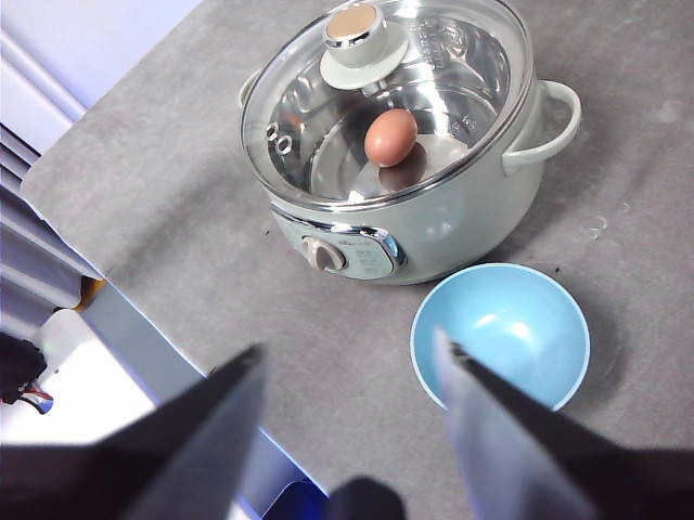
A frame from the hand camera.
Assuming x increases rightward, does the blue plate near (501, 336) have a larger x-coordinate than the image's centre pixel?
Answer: yes
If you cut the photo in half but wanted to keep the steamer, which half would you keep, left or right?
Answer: right
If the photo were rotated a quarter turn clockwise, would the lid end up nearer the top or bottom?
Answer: bottom
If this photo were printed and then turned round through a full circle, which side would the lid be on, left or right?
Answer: right
